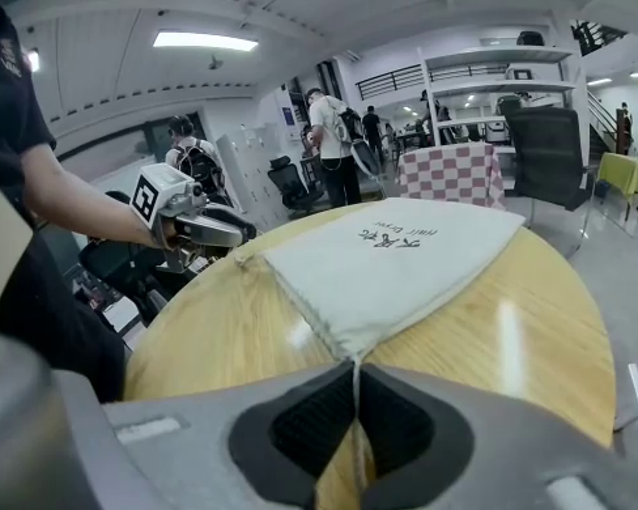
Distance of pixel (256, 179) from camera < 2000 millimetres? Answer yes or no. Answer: No
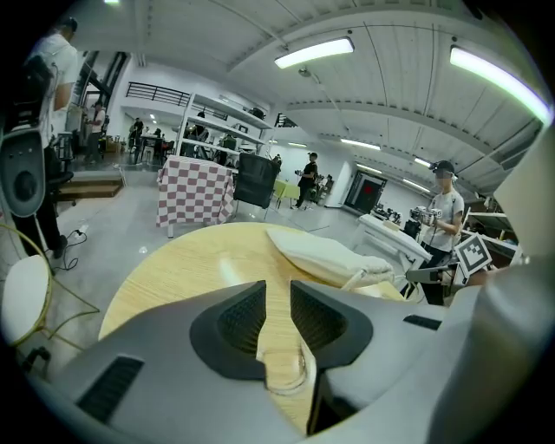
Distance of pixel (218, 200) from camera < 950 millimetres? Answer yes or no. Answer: No
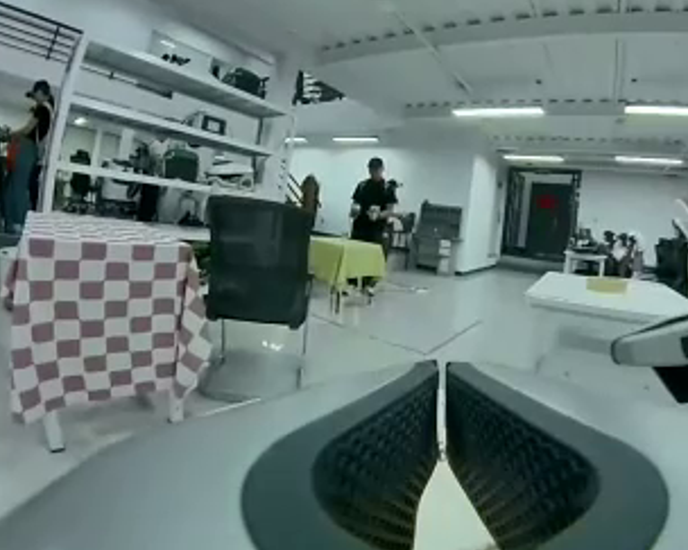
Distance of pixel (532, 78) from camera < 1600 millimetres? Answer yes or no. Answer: No
